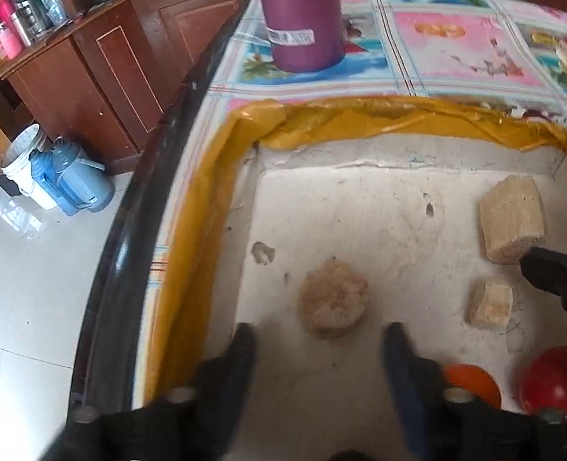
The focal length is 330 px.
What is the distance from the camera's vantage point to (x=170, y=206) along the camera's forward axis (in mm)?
182

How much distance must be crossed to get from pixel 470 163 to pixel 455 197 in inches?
0.90

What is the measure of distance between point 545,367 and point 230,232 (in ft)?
0.465

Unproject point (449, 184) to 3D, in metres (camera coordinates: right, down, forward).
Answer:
(0.087, -0.025, 0.158)

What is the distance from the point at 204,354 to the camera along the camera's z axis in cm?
11.7

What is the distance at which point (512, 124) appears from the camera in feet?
0.435

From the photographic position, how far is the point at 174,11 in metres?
0.926

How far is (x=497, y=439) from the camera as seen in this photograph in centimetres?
5.3

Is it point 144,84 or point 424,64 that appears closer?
point 424,64

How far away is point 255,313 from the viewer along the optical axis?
0.143 m

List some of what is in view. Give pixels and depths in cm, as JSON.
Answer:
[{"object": "tray", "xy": [215, 198], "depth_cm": 13.2}, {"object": "tomato", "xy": [553, 378], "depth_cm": 8.1}]

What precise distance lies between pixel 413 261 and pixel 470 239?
0.032 meters

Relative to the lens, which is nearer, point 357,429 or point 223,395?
point 223,395

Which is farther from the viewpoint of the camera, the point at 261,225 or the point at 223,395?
the point at 261,225

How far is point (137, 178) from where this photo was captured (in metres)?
0.219

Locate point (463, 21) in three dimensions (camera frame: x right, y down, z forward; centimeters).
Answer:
(18.4, -22.8, 26.2)

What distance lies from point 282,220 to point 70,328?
1263 mm

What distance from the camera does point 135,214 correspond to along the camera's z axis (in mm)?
192
